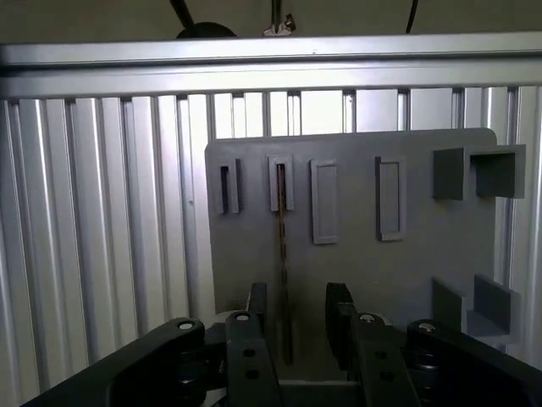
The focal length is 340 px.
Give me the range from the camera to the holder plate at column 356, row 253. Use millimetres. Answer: Maybe 241 millimetres.
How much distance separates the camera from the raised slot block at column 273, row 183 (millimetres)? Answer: Approximately 223 millimetres.
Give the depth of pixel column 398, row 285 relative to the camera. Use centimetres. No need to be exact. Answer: About 24 centimetres from the camera.
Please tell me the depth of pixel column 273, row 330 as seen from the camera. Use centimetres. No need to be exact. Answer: I'd estimate 24 centimetres.
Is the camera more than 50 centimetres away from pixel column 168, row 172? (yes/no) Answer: no
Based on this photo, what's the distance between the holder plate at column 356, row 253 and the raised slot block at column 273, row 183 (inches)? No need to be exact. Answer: Estimated: 3 inches.
